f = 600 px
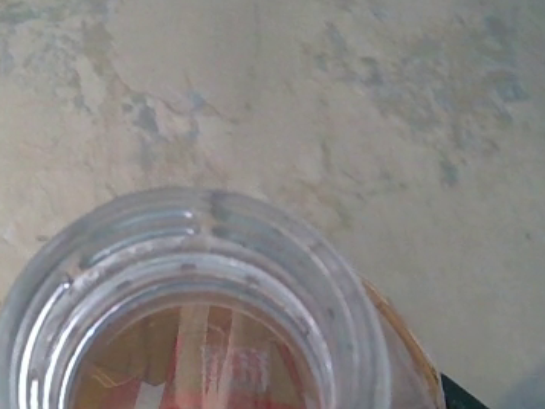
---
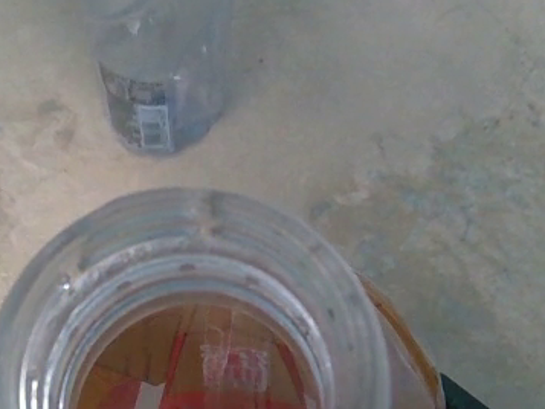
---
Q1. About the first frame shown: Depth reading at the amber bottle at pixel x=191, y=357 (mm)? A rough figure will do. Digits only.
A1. 98

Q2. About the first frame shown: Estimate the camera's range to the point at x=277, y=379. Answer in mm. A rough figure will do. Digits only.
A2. 96

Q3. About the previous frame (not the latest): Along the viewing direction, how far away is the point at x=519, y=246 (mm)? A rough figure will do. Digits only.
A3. 302

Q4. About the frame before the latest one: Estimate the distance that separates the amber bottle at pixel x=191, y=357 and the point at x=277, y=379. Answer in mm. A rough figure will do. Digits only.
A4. 14

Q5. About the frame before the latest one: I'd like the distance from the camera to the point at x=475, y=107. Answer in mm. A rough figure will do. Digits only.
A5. 352

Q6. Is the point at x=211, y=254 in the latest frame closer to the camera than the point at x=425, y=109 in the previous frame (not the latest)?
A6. yes

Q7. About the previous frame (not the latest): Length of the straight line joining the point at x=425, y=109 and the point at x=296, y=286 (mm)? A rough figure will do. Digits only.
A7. 278

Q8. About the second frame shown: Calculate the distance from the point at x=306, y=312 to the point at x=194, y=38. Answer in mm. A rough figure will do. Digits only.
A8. 148

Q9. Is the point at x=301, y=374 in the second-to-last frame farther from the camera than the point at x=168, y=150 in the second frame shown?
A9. no

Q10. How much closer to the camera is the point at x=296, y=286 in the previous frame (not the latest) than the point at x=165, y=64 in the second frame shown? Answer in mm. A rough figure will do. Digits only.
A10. 121

